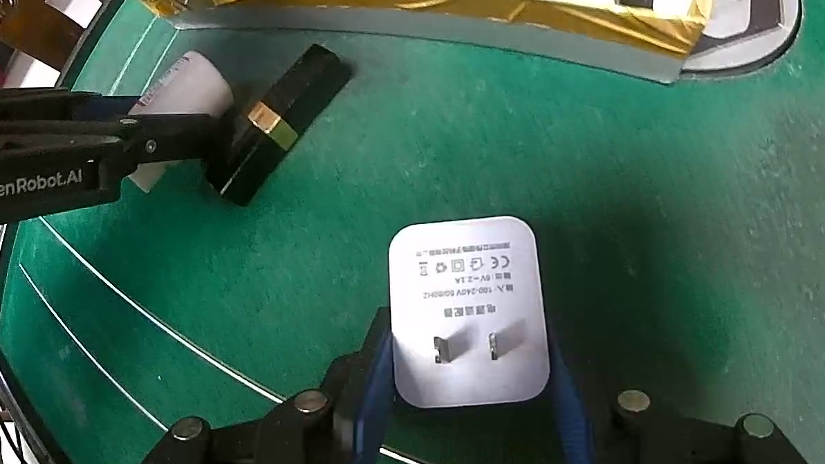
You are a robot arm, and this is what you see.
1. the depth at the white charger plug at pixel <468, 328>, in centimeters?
10.5 cm.
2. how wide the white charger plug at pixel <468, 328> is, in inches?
1.6 in.
